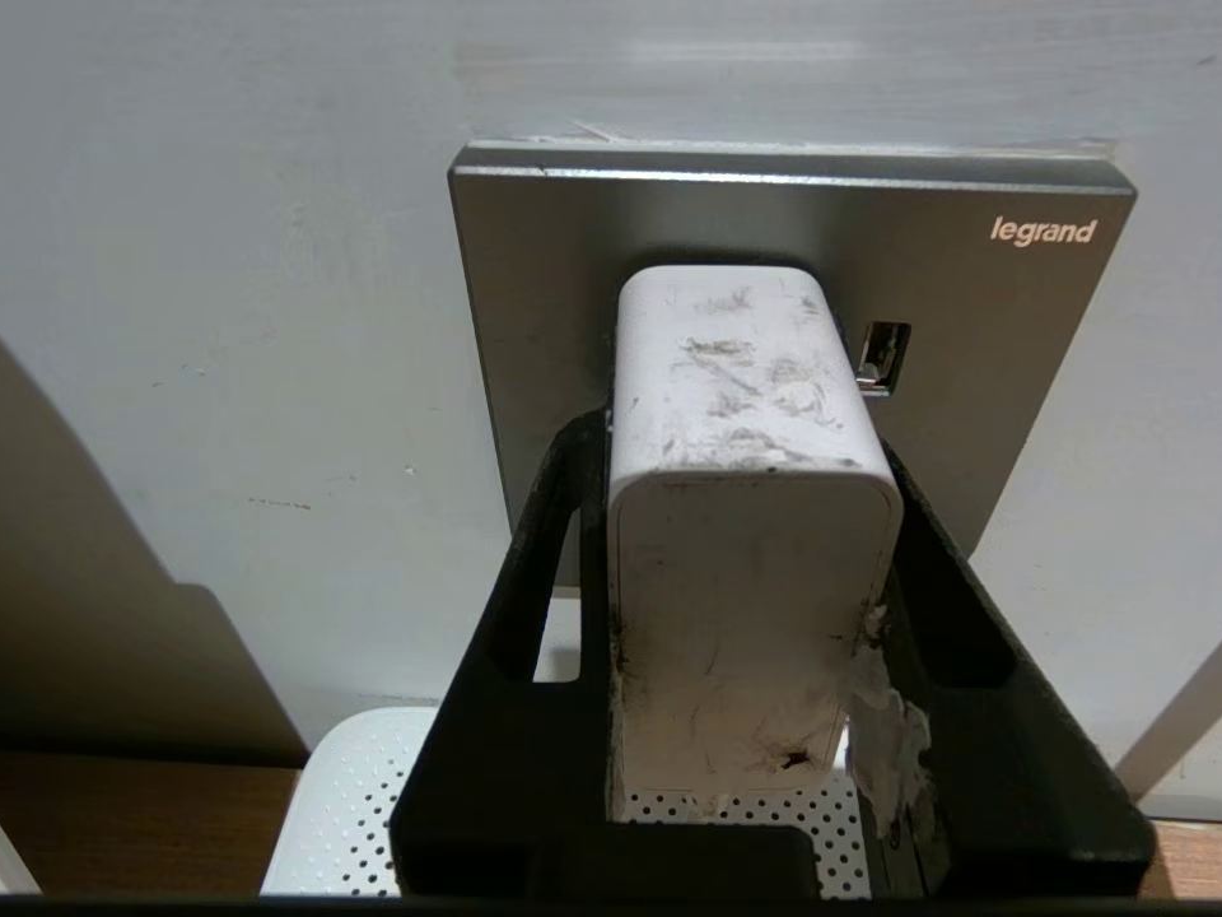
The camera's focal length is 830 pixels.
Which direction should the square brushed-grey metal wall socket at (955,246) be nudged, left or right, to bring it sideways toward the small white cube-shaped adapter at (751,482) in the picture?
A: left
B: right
A: left
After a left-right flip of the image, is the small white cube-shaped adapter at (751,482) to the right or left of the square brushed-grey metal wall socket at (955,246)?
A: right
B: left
A: right
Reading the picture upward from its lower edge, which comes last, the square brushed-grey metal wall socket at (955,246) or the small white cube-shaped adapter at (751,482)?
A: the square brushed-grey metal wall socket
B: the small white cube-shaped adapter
A: the square brushed-grey metal wall socket
